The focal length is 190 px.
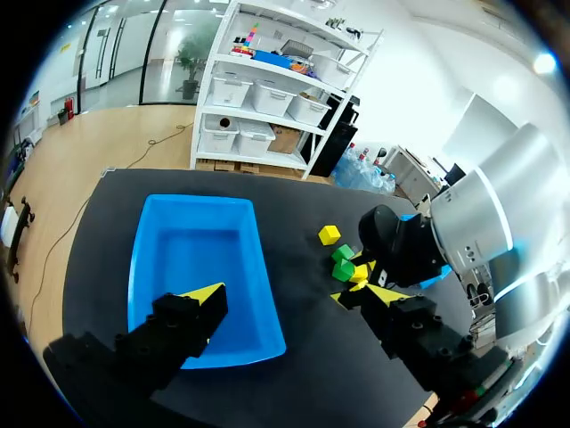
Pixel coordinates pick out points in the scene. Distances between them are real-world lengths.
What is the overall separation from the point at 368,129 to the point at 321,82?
3.700 ft

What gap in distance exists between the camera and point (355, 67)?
135.4 centimetres

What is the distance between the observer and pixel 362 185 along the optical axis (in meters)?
1.844

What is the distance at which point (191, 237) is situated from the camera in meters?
0.279

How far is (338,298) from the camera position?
26.8 centimetres

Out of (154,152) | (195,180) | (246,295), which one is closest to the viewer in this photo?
(246,295)

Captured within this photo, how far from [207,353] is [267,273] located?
16.5 cm

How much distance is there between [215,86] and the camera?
100.5cm

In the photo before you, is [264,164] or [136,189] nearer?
[136,189]

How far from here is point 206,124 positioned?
1.228m

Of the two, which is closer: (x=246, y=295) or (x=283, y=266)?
(x=246, y=295)

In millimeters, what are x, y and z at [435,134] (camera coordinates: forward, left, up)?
(2261, -2383, 1414)

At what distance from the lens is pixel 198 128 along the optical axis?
1.187m

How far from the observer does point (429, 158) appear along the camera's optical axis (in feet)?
8.529

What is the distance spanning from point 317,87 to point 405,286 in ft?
6.543

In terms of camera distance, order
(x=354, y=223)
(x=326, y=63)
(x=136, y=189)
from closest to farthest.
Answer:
(x=136, y=189), (x=354, y=223), (x=326, y=63)

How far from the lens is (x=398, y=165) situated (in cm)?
262.2

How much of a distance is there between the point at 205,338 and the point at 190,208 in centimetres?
22.9

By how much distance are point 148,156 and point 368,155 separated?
2619 mm

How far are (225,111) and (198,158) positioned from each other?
51.1cm

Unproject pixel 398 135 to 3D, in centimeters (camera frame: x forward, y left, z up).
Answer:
(220.6, -150.4, 117.8)

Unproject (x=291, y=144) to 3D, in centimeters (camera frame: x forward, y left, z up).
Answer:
(176.2, 2.1, 72.4)

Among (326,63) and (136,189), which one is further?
(326,63)
